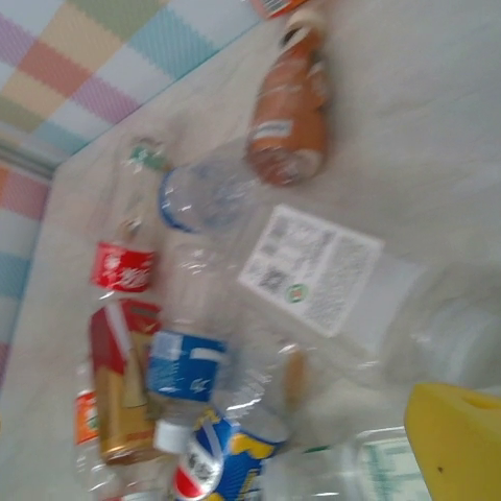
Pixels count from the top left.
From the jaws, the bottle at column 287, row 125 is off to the right as seen in the photo.
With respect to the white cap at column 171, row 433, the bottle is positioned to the right in the frame.
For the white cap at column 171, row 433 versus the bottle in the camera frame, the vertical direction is down.
